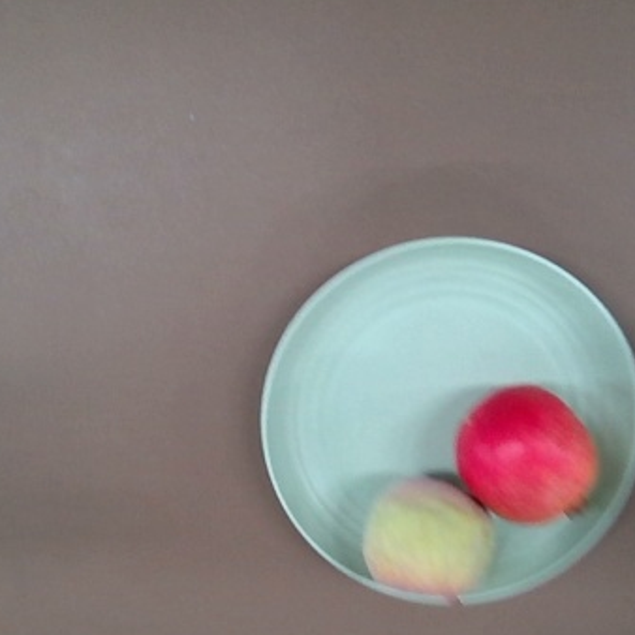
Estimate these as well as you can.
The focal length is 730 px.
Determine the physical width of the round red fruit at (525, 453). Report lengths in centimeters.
Roughly 8.1cm.
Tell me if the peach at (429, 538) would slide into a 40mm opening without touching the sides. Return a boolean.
False
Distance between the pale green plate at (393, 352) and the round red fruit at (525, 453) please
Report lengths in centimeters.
Roughly 10.6cm.
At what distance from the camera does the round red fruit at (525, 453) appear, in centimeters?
Roughly 38.7cm.
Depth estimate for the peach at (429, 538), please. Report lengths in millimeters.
Roughly 401mm.
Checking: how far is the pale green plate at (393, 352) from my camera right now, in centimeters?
Roughly 44.7cm.
